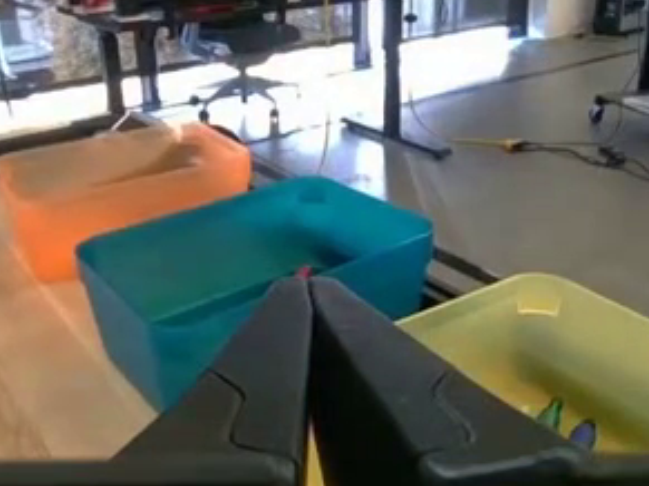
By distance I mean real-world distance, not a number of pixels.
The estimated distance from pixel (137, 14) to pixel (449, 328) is 2336 mm.
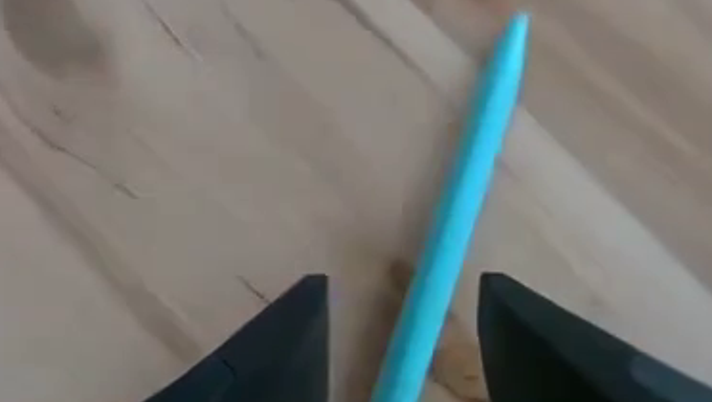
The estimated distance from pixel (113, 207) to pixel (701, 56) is 137 mm.
